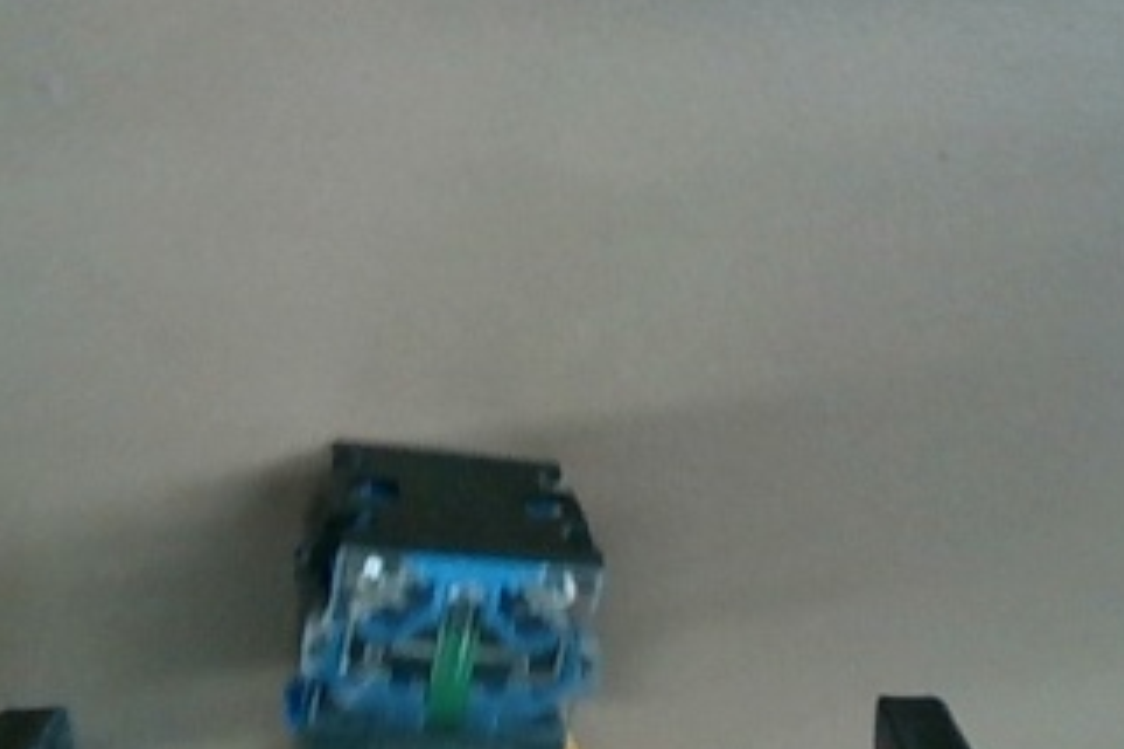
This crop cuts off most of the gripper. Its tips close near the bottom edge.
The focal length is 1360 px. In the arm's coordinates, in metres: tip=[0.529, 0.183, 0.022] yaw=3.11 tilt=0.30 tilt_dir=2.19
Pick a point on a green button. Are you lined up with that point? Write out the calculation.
Green button: at (432, 694)
Spot straight below the gripper: (478, 710)
Gap right in the image ≈ -0.006 m
Gap up in the image ≈ 0.003 m
Image right, in the arm's axes = (cos(yaw), sin(yaw)) = (cos(3.11), sin(3.11)) = (-1.000, 0.032)
Image up, in the arm's axes = (-sin(yaw), cos(yaw)) = (-0.032, -1.000)
Move = gap right · image right + gap up · image up = -0.006 · (-1.000, 0.032) + 0.003 · (-0.032, -1.000) = (0.006, -0.003) m
Target = tip + move = (0.529, 0.183) + (0.006, -0.003) = (0.535, 0.180) m
Distance to move = √(0.006² + (-0.003)²) = 0.007 m
Lined up (within 0.02 m)? 0.007 < 0.02, so yes
